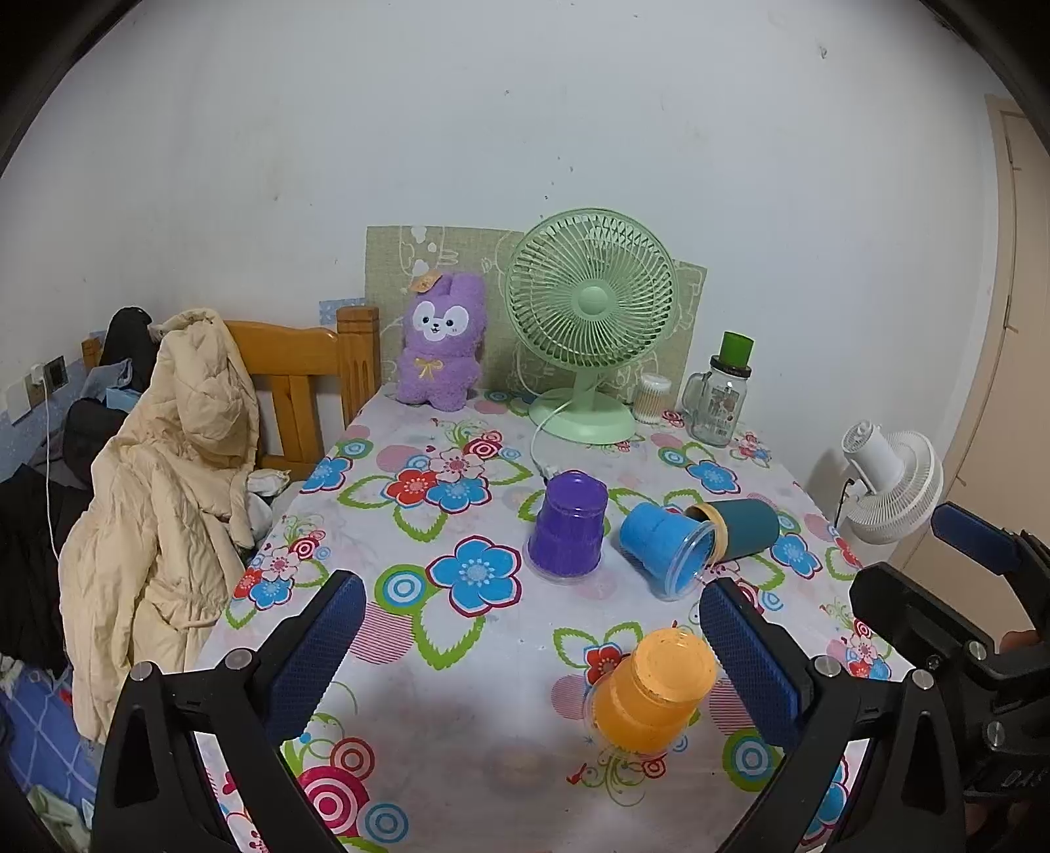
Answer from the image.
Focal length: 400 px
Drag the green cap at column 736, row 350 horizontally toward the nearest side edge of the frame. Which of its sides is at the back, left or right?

left

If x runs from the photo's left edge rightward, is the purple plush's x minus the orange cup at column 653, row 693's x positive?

no

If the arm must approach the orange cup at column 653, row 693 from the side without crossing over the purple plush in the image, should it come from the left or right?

right

